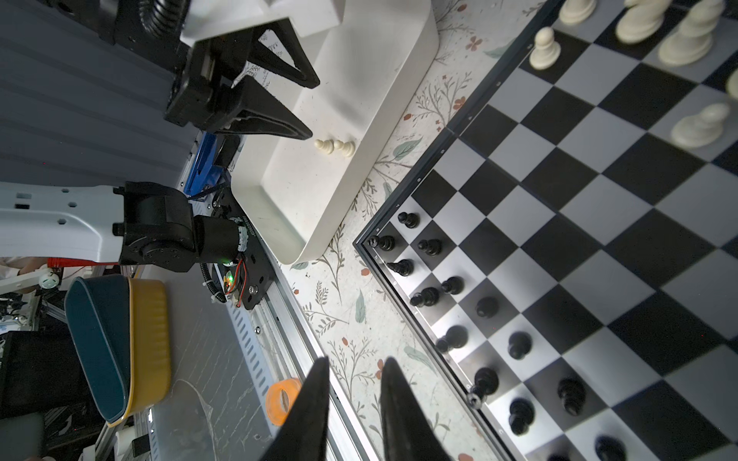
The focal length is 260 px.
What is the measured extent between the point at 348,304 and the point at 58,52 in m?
0.56

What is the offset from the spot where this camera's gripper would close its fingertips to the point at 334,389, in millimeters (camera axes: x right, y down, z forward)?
(-22, 110, 174)

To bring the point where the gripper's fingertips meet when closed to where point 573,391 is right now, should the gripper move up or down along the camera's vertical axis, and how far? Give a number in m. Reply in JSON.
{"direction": "down", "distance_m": 0.034}

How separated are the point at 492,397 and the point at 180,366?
1.742 feet

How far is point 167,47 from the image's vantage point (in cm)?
15.3

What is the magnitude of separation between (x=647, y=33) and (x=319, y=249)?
0.27 metres

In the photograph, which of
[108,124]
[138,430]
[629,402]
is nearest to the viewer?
[629,402]

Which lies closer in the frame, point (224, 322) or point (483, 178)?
point (483, 178)

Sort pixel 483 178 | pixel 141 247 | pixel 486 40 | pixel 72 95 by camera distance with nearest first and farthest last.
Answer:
1. pixel 483 178
2. pixel 486 40
3. pixel 141 247
4. pixel 72 95

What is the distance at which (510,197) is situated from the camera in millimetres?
173

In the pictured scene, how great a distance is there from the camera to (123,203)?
10.72 inches

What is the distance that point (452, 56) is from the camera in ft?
0.76

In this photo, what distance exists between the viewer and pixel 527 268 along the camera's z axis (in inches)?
6.41

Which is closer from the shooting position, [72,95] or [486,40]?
[486,40]

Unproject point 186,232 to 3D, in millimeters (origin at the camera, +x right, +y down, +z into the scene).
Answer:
(-197, 9, 301)

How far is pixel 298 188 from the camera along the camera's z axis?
13.19 inches

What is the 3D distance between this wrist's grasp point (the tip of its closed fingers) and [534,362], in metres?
0.13

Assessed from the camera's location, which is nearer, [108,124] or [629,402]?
[629,402]

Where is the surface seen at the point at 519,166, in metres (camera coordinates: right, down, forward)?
(0.109, -0.036, 0.172)

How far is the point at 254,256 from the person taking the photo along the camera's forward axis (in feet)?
1.20

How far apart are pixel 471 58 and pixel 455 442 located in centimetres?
28.9

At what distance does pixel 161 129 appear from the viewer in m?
0.53

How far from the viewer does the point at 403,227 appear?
0.719 feet

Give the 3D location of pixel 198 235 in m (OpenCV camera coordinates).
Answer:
(-0.205, 0.014, 0.337)

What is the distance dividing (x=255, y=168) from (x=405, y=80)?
24.5cm

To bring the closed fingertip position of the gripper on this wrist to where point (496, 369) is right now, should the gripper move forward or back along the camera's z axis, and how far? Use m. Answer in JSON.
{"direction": "forward", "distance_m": 0.072}

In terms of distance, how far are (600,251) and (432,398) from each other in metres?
0.15
